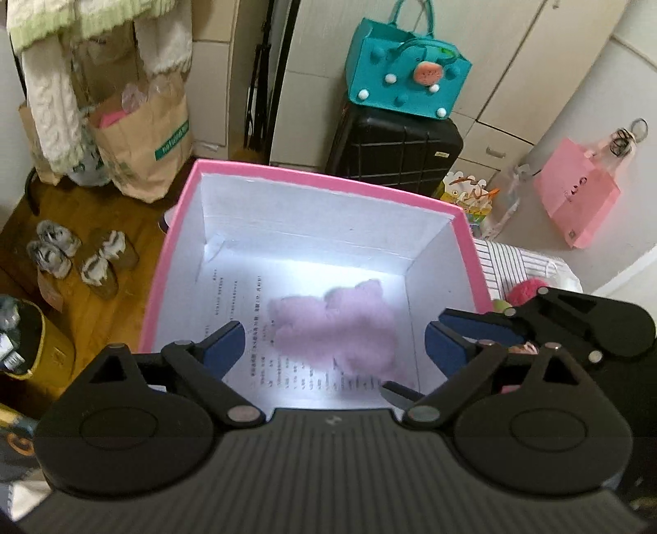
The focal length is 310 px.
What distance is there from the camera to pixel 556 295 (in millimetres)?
141

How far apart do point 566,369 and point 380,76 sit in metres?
0.74

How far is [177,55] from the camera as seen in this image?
0.71 meters

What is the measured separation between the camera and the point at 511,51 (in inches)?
27.05

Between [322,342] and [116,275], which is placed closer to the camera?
[322,342]

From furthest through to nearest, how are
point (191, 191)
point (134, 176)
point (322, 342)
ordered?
point (134, 176), point (322, 342), point (191, 191)

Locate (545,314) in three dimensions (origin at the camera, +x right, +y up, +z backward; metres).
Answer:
(0.125, -0.035, -0.145)

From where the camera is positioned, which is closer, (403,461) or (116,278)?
(403,461)

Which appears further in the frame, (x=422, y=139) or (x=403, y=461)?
(x=422, y=139)

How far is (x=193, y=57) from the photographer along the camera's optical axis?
795mm

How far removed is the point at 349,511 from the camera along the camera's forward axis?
0.112 feet

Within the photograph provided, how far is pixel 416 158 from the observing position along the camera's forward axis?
0.81 meters

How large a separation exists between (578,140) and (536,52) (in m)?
0.36

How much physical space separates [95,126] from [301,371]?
2.903 feet

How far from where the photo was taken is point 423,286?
10.45 inches

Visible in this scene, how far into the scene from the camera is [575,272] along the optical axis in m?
0.80

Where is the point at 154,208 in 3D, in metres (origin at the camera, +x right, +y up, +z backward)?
(-0.665, 0.172, -1.008)

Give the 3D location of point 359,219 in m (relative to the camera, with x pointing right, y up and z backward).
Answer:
(0.021, 0.027, -0.237)

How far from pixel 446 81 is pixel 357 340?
2.314 feet

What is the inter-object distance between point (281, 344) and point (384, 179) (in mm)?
729

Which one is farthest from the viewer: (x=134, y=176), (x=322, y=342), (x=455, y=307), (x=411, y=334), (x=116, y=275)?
(x=116, y=275)

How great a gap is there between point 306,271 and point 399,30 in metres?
0.72

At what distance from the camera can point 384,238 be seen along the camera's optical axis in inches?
10.13
